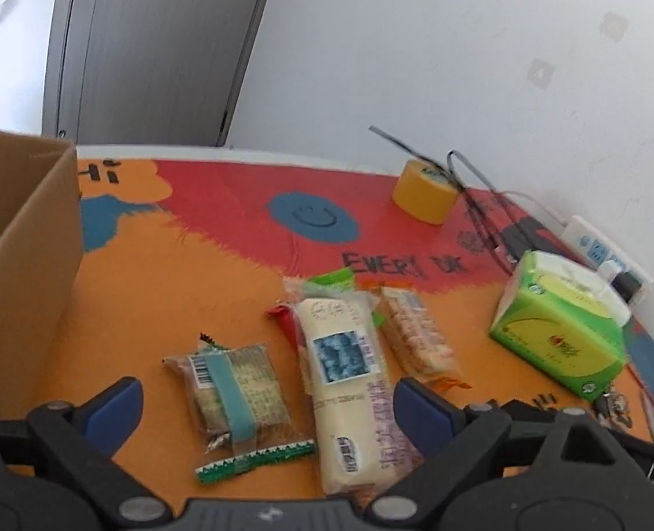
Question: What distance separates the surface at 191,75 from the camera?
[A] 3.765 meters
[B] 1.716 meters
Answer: B

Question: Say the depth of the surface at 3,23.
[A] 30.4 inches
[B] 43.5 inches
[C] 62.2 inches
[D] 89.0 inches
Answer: B

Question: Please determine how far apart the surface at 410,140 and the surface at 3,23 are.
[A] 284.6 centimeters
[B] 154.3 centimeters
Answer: B

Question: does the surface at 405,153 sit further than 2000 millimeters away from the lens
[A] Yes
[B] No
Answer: B

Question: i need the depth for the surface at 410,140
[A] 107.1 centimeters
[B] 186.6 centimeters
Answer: A

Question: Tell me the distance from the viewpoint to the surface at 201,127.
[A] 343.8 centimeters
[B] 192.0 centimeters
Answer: B

